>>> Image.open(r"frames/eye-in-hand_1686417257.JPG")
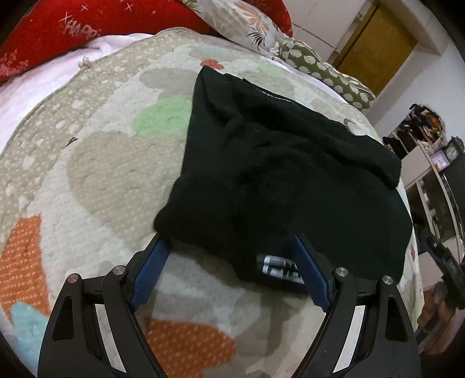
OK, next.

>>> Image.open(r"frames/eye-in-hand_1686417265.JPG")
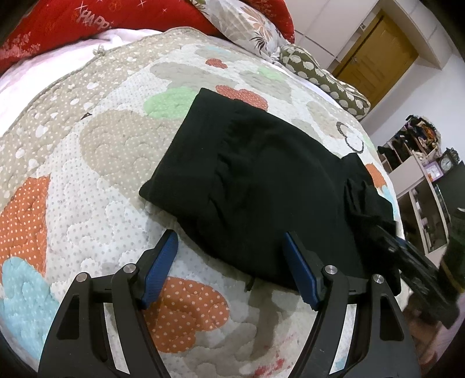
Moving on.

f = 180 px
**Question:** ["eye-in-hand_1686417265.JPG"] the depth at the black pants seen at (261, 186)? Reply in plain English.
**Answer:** Close to 0.143 m.

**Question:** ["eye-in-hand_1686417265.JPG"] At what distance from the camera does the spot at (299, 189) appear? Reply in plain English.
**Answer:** Depth: 0.159 m.

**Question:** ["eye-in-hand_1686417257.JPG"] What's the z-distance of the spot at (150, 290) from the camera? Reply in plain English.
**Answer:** It's roughly 0.075 m from the lens.

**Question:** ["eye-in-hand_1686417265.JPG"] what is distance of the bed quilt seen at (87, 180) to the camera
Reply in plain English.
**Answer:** The camera is 0.108 m from the bed quilt seen at (87, 180).

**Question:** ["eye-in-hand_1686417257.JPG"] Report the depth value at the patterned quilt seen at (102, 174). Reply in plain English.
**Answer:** The depth is 0.119 m.

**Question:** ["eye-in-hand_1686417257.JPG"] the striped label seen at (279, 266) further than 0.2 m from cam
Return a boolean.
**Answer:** false

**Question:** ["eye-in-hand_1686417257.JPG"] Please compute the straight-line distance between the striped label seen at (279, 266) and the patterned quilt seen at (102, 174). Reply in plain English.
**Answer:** My estimate is 0.152 m.

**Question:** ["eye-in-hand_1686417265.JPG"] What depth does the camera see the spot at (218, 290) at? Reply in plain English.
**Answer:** The depth is 0.106 m.

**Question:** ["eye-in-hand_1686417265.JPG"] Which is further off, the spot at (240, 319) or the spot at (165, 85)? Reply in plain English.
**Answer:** The spot at (165, 85) is more distant.

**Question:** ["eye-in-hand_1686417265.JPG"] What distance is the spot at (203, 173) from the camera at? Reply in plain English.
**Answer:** About 0.118 m.

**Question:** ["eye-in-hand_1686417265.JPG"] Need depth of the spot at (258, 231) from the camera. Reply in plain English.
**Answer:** Depth: 0.125 m.

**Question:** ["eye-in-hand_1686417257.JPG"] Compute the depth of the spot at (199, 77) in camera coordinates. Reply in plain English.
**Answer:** 0.224 m from the camera.

